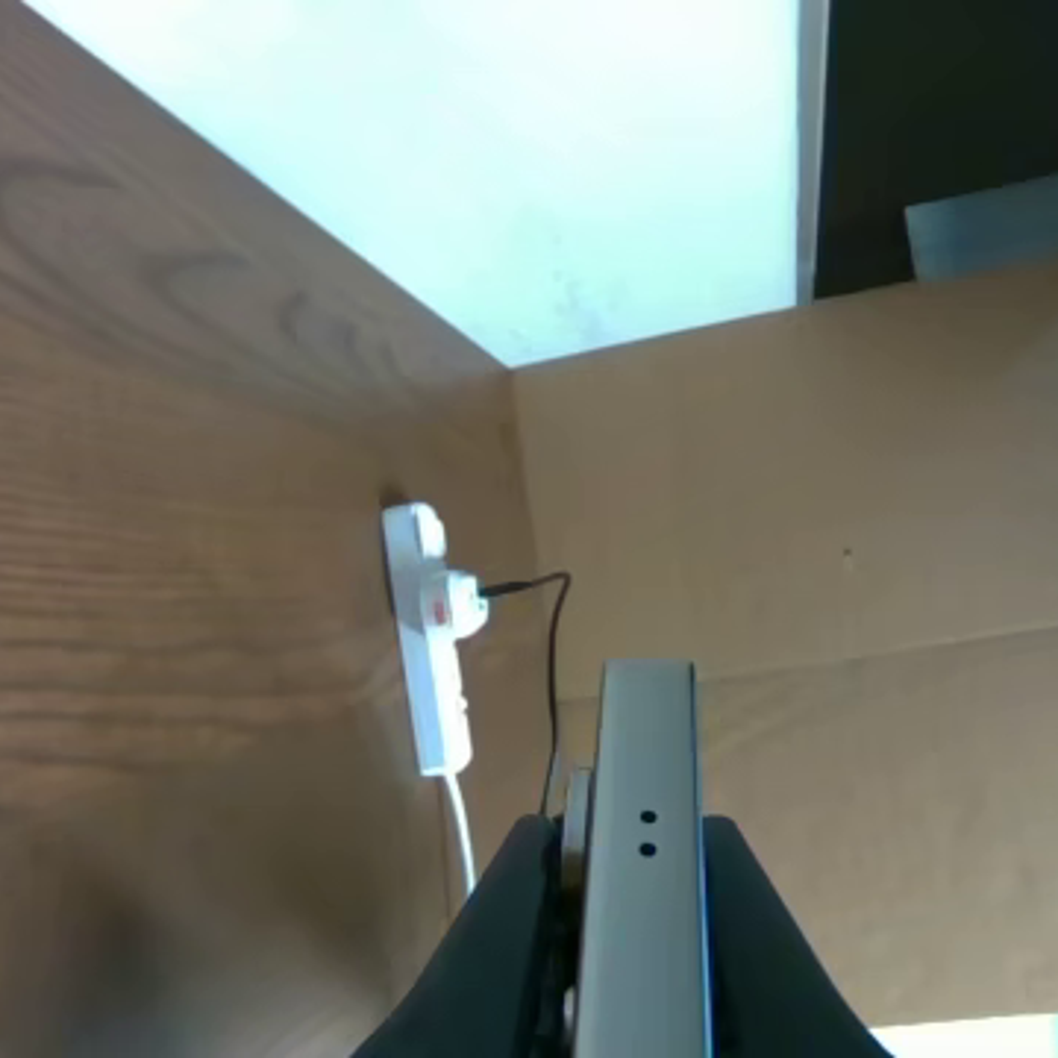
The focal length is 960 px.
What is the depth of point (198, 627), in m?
0.483
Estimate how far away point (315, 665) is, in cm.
59.6
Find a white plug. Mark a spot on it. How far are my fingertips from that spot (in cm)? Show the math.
Where the fingertips would meet: pixel (624, 867), depth ~ 9.5 cm
White plug: pixel (439, 603), depth ~ 70.9 cm
Forward = object depth - fingertip depth = 70.9 - 9.5 = 61.4 cm
Right of the fingertips ~ -14.3 cm
Down from the fingertips ~ 2.1 cm
Total distance = sqrt(forward**2 + right**2 + down**2) = sqrt(61.4**2 + (-14.3)**2 + 2.1**2) = 63.1 cm
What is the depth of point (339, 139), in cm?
59.3
